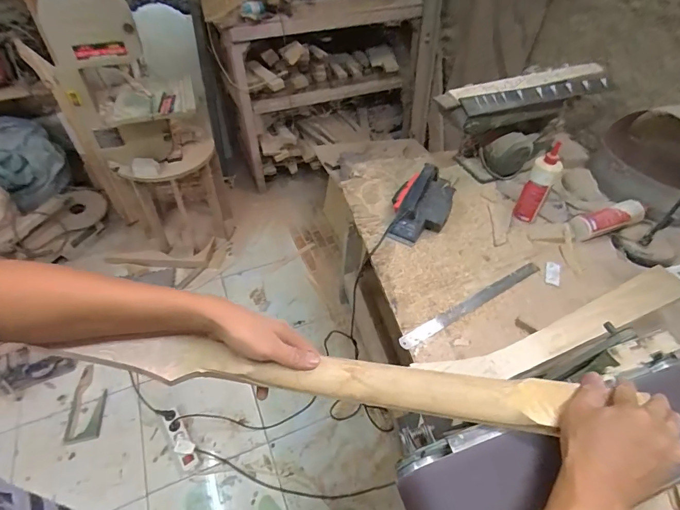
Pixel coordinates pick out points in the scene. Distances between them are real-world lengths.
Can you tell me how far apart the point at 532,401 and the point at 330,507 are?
102.9 centimetres

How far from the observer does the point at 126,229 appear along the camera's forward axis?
1.877 m

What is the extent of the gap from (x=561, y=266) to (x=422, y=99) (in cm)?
155.3

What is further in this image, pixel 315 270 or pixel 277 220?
pixel 277 220

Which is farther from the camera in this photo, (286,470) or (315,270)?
(315,270)

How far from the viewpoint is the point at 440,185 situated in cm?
103.3

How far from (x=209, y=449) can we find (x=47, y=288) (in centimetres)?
114.2

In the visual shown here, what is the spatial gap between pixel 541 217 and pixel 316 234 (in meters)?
1.177

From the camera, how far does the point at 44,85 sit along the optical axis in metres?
1.548

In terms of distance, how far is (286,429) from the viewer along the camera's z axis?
137.0 centimetres

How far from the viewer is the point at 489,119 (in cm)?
102.0

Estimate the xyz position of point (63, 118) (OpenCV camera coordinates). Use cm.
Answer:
(-116.8, -57.7, 161.8)

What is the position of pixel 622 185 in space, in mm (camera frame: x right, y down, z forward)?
(838, -207, 1138)

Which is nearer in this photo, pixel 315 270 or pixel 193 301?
pixel 193 301

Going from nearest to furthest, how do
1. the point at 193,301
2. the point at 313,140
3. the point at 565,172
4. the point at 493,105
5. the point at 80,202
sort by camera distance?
the point at 193,301, the point at 493,105, the point at 565,172, the point at 80,202, the point at 313,140

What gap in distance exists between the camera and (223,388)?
4.769 feet

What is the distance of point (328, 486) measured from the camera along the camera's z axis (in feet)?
4.129

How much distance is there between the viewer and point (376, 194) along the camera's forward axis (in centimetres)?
113.8

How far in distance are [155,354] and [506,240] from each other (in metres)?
0.887

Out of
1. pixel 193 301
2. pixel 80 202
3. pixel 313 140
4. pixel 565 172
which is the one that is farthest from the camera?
pixel 313 140

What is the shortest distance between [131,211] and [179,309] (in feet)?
5.760

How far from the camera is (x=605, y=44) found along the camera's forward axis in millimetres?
1393

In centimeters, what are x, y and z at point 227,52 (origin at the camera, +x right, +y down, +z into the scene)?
(-48.4, -87.6, 165.6)
